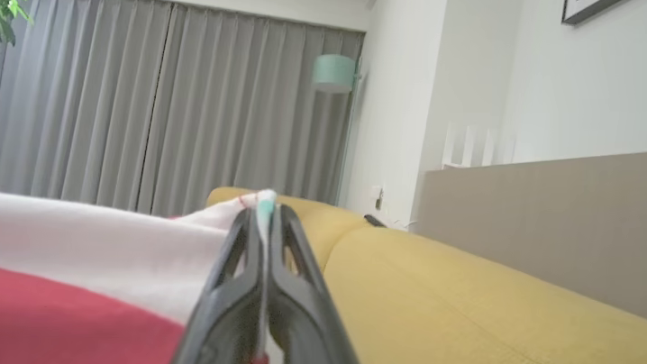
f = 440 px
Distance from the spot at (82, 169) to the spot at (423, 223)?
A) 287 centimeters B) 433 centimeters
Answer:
A
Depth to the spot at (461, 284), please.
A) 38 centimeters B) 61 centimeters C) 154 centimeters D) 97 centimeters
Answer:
B
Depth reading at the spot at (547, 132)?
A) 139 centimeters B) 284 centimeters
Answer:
A
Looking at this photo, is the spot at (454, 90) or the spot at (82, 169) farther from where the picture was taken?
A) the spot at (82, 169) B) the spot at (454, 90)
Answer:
A
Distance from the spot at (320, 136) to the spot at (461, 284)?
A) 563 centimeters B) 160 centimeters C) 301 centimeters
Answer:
C
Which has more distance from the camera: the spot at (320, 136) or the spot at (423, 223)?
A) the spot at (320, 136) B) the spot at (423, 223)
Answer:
A
